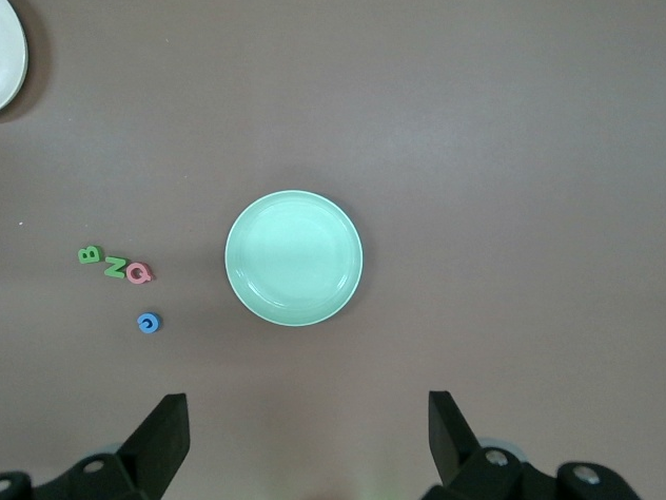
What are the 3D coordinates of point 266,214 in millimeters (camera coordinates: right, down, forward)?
(-98, -52, 599)

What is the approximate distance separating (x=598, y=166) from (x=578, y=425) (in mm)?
403

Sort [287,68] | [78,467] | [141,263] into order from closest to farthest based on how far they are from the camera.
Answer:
[78,467] → [287,68] → [141,263]

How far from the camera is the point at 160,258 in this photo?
0.618m

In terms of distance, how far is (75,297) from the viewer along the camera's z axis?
2.074 ft

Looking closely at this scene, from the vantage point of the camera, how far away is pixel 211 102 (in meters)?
0.583

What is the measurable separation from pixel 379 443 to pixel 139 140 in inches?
23.39

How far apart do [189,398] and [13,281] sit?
32.8 cm

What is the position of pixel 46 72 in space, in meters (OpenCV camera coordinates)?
(-0.412, -0.256, 0.584)

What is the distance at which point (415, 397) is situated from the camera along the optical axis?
2.094 feet

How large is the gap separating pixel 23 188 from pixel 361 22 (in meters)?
0.554

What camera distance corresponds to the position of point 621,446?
640mm

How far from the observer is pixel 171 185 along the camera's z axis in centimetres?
60.2

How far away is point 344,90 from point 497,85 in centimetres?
21.6

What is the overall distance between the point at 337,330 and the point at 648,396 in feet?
1.625

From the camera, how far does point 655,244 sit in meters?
0.592

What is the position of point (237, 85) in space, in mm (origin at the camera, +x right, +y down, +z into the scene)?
(-135, -233, 578)

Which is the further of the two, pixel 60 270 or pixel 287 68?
pixel 60 270

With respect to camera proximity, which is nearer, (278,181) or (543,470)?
(278,181)

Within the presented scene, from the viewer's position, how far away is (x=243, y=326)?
2.067 feet

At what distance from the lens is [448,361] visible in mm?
628

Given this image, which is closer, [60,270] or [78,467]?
[78,467]

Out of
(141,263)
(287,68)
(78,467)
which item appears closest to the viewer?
(78,467)
